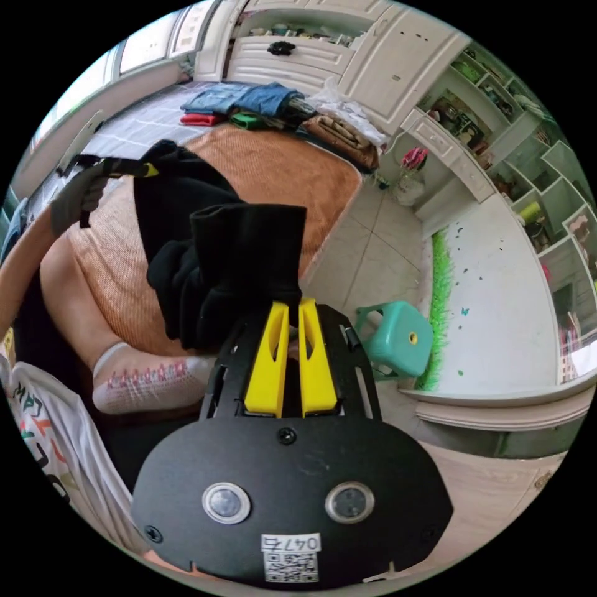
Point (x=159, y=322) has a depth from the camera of 25.8 cm.
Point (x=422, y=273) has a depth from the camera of 129.4 cm.
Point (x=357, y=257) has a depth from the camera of 114.7 cm.
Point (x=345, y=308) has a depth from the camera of 101.2 cm.
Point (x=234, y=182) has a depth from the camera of 41.5 cm.
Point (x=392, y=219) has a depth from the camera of 142.8 cm.
